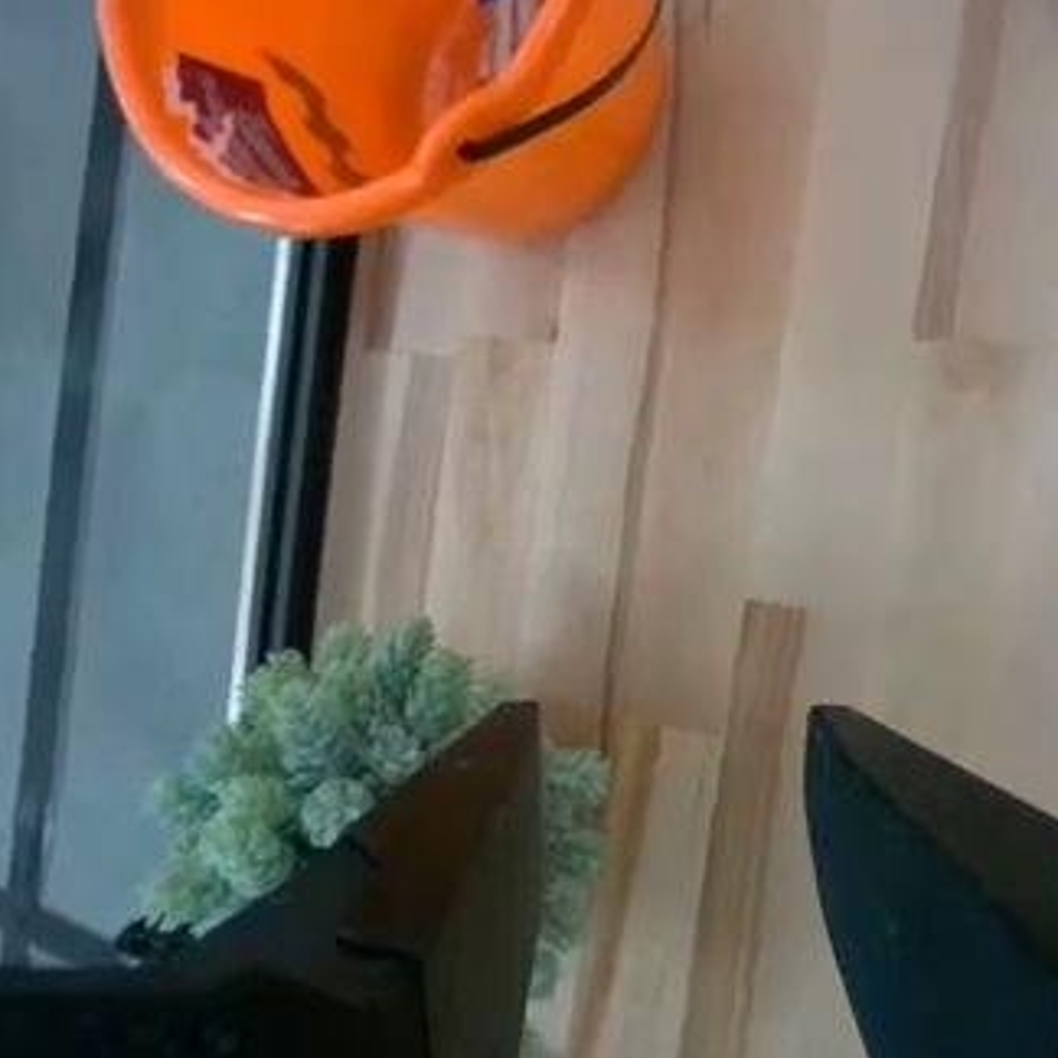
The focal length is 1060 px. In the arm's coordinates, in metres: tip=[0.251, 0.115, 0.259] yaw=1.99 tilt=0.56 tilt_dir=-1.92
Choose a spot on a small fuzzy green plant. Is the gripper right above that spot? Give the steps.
Small fuzzy green plant: at (357, 713)
Spot straight below the gripper: (947, 640)
Gap right in the picture ≈ -0.162 m
Gap up in the picture ≈ -0.020 m
Picture right, in the arm's axes = (cos(yaw), sin(yaw)) = (cos(1.99), sin(1.99)) = (-0.407, 0.913)
Picture up, in the arm's axes = (-sin(yaw), cos(yaw)) = (-0.913, -0.407)
Move = gap right × picture right + gap up × picture up = -0.162 × (-0.407, 0.913) + (-0.020) × (-0.913, -0.407) = (0.084, -0.140) m
Goal = tip + move = (0.251, 0.115) + (0.084, -0.140) = (0.335, -0.025) m
Length of the move = √(0.084² + (-0.140)²) = 0.163 m
Lined up (within 0.02 m)? 0.163 ≥ 0.02, so no
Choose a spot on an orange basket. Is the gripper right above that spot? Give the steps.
Orange basket: at (357, 99)
Spot straight below the gripper: (947, 640)
Gap right in the picture ≈ -0.201 m
Gap up in the picture ≈ 0.202 m
Picture right, in the arm's axes = (cos(yaw), sin(yaw)) = (cos(1.99), sin(1.99)) = (-0.407, 0.913)
Picture up, in the arm's axes = (-sin(yaw), cos(yaw)) = (-0.913, -0.407)
Move = gap right × picture right + gap up × picture up = -0.201 × (-0.407, 0.913) + 0.202 × (-0.913, -0.407) = (-0.103, -0.266) m
Goal = tip + move = (0.251, 0.115) + (-0.103, -0.266) = (0.148, -0.151) m
Length of the move = √((-0.103)² + (-0.266)²) = 0.285 m
Lined up (within 0.02 m)? 0.285 ≥ 0.02, so no
